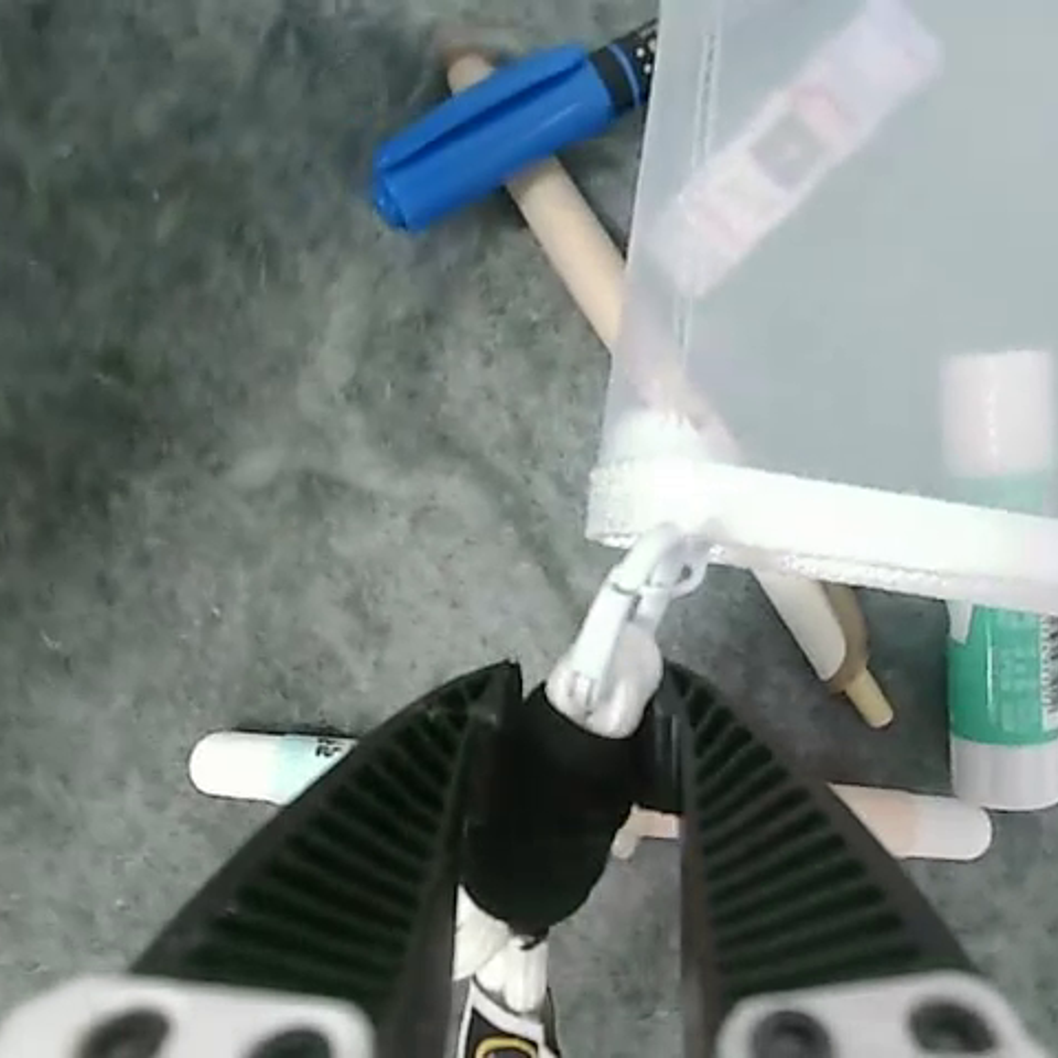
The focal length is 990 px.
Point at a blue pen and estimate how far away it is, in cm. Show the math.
Pixel: (510, 135)
Endpoints: (371, 196), (655, 43)
Size in the image = sqrt((655 - 371)^2 + (196 - 43)^2) = 323 px
True size ≈ 5.7 cm
Depth = focal length * true size / size in the image = 990 * 5.7 / 323 = 17.5 cm
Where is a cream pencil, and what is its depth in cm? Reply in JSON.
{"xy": [907, 823], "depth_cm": 18.4}
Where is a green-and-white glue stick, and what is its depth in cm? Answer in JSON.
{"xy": [1006, 715], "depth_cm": 17.8}
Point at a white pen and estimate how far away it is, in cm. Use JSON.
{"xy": [278, 768], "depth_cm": 17.5}
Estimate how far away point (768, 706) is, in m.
0.191
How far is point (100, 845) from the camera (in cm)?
18.3
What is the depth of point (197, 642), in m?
0.181
